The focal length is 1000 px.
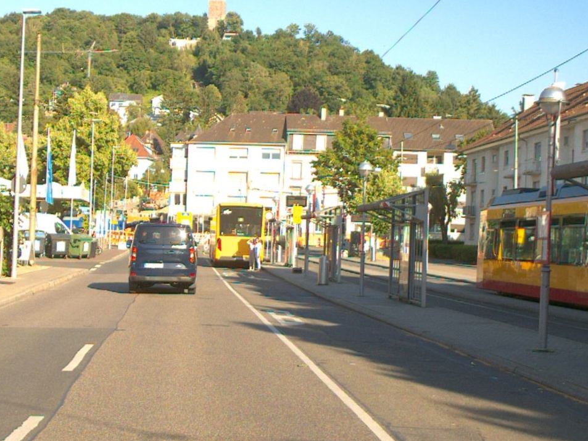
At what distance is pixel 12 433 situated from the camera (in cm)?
781

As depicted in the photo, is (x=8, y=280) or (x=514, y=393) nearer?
(x=514, y=393)

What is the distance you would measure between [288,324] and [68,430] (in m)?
11.2

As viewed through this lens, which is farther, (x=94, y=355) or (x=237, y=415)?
(x=94, y=355)

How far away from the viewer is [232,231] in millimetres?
51563

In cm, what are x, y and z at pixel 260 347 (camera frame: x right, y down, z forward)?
(-51, 179, 1466)

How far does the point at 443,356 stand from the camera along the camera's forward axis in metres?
14.6

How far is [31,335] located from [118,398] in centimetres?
663

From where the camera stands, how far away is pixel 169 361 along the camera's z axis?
12.8 meters

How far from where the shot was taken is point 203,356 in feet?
44.2

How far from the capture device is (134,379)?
1101 centimetres

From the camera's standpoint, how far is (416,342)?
16.5 meters

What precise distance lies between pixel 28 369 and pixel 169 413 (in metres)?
3.44

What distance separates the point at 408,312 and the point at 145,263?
28.0 ft

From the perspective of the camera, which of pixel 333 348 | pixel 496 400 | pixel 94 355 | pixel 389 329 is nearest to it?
pixel 496 400

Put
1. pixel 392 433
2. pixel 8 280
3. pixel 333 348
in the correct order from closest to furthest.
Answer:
pixel 392 433
pixel 333 348
pixel 8 280

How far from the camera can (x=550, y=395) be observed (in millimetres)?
11155

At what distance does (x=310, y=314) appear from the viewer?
71.2 ft

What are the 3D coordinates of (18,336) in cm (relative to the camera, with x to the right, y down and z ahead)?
(-440, 177, 1564)

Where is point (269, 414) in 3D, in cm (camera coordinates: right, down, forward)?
(-23, 168, 906)

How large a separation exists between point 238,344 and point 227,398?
5.23 metres

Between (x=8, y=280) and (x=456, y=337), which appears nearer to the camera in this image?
(x=456, y=337)

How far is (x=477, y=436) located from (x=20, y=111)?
2756cm
